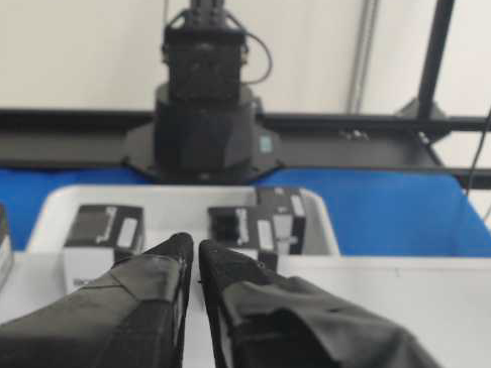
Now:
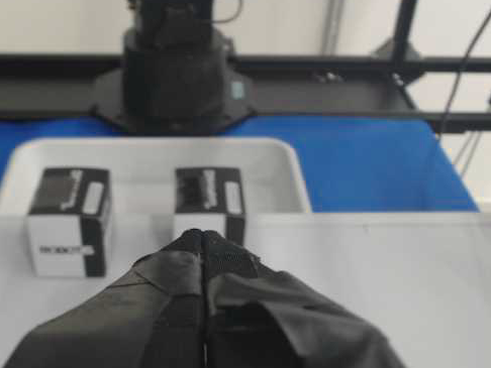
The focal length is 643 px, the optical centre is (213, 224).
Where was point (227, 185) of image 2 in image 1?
[259, 223]
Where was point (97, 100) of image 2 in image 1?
[129, 151]
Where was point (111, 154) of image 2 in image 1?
[143, 198]
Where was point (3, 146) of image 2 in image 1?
[37, 194]
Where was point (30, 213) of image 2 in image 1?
[66, 245]
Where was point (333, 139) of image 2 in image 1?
[361, 192]
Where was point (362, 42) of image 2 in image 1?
[386, 103]
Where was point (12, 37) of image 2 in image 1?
[46, 98]
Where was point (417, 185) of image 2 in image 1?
[446, 236]
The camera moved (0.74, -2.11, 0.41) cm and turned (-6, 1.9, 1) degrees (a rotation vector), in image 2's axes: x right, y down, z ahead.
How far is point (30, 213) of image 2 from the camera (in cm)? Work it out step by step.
Same point in image 1: (66, 245)
Lens distortion: small
Corrected for the turn = (66, 245) rotated by (6, -1.9, -1) degrees = (43, 180)
Disparity in y = 180 - 213 = -33 px
Pixels from centre = 180 - 224 = -44 px
Depth = (focal length * move down - pixels from centre * move ahead) / disparity = (643 * (-2.11) - (-44) * 0.41) / (-33) = (-1356.73 - (-18.04)) / (-33) = -1338.69 / (-33) = 40.6 cm
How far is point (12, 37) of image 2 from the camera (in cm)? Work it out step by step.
Same point in image 1: (46, 98)
Lens distortion: small
Corrected for the turn = (46, 98) rotated by (6, -1.9, -1) degrees = (15, 28)
Disparity in y = 28 - 37 = -9 px, too small to triangulate
Depth ≈ 157.5 cm
